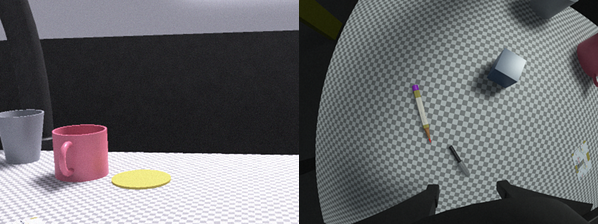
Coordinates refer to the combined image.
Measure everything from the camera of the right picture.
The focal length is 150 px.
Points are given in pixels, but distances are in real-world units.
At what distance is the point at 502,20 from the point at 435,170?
30.7 cm

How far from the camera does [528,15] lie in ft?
0.787

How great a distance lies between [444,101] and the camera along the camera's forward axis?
0.240m

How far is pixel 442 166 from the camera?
0.237m

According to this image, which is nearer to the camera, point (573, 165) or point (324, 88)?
point (573, 165)

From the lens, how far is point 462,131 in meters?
0.238

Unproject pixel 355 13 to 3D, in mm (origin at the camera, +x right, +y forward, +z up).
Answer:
(-221, 252, 233)

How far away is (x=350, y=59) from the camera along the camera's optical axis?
0.249 m

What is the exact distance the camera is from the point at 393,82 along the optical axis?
244 millimetres

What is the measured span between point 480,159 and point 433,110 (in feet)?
0.372

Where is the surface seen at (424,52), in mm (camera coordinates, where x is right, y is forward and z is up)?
(-42, 244, 104)

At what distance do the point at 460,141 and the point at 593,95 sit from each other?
1.097ft

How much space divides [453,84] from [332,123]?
0.258 metres

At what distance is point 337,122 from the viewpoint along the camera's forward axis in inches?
9.68

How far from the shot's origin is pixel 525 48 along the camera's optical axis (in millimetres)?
238
